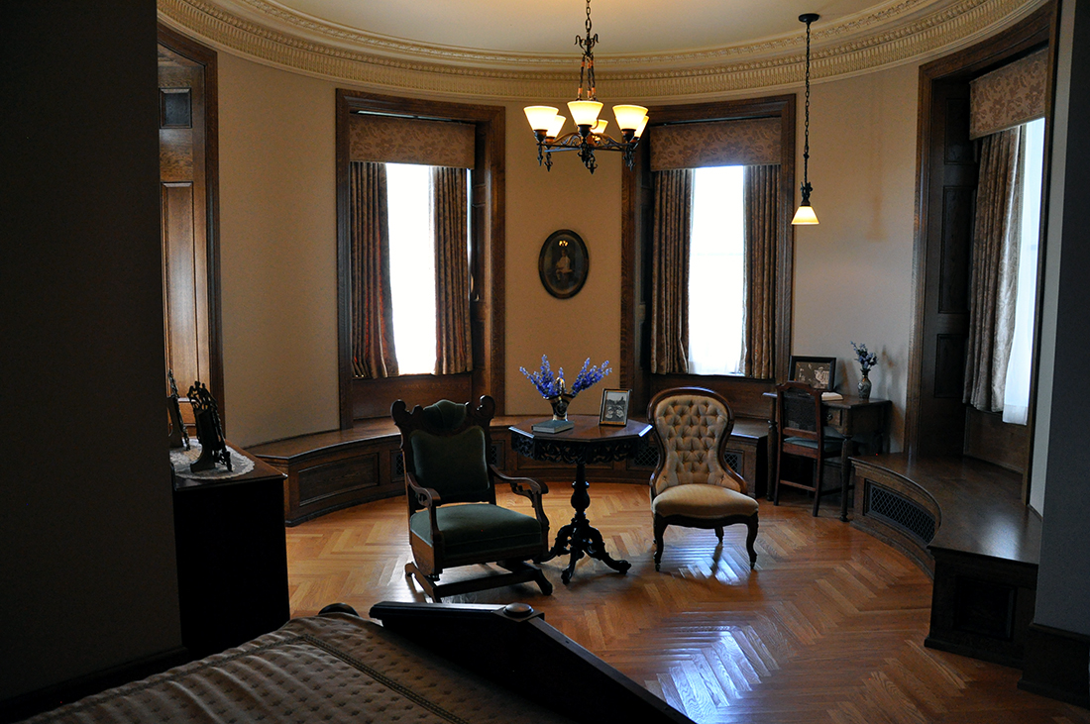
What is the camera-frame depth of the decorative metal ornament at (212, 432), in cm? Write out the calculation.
Edge pixels: (198, 380), (202, 470)
Real span across the view ~ 38.0 cm
Apparent span = sqrt((202 - 198)**2 + (470 - 380)**2) = 90 px
Focal length ~ 790 px
Depth = focal length * real span / apparent span = 790 * 38.0 / 90 = 333.6 cm
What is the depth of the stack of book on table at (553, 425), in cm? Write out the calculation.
Edge pixels: (532, 425), (574, 425)
Real span across the view ~ 26.2 cm
Apparent span = 574 - 532 = 42 px
Depth = focal length * real span / apparent span = 790 * 26.2 / 42 = 492.8 cm
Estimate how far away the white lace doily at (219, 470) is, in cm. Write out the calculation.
Edge pixels: (169, 457), (254, 462)
Real span across the view ~ 36.5 cm
Apparent span = sqrt((254 - 169)**2 + (462 - 457)**2) = 85 px
Depth = focal length * real span / apparent span = 790 * 36.5 / 85 = 339.2 cm
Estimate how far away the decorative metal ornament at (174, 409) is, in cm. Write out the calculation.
Edge pixels: (172, 368), (180, 447)
Real span across the view ~ 37.8 cm
Apparent span = sqrt((180 - 172)**2 + (447 - 368)**2) = 79 px
Depth = focal length * real span / apparent span = 790 * 37.8 / 79 = 378.0 cm
